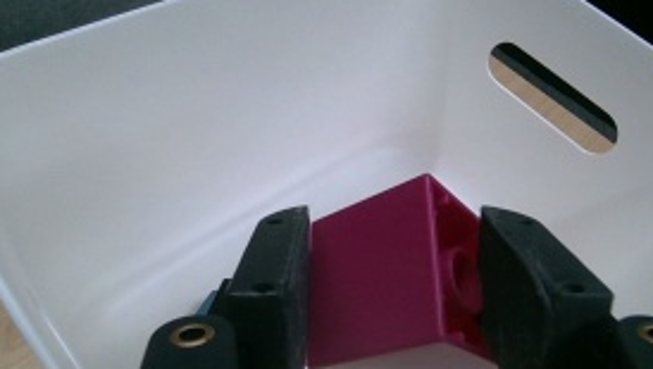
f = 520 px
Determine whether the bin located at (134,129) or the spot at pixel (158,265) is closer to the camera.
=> It looks like the bin located at (134,129) is nearer.
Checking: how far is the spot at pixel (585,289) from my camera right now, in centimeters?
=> Maybe 7.1 centimeters.
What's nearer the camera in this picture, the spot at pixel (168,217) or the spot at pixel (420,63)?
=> the spot at pixel (168,217)
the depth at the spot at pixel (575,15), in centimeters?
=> Approximately 24.7 centimeters.
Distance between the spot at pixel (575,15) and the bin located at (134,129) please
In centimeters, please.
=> I get 20.6 centimeters.
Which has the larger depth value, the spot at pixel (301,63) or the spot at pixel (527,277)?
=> The spot at pixel (301,63) sits farther back.
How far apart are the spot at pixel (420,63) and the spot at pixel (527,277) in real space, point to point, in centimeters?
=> About 25.2 centimeters.
